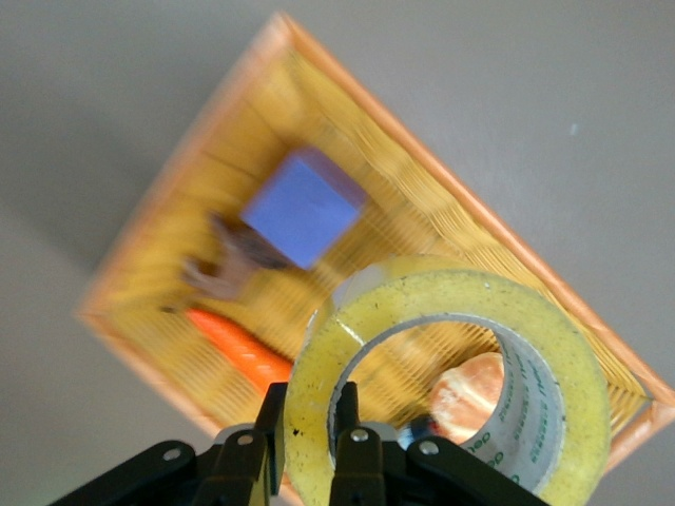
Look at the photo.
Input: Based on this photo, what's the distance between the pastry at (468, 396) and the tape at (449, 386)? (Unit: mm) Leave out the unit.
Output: 17
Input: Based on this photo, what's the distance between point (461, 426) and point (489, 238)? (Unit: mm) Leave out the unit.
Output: 160
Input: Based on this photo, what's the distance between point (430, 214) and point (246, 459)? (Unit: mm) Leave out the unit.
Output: 247
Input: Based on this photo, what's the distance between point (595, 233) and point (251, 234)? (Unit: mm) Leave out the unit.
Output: 277
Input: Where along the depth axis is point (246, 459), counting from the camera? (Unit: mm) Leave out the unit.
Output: 106
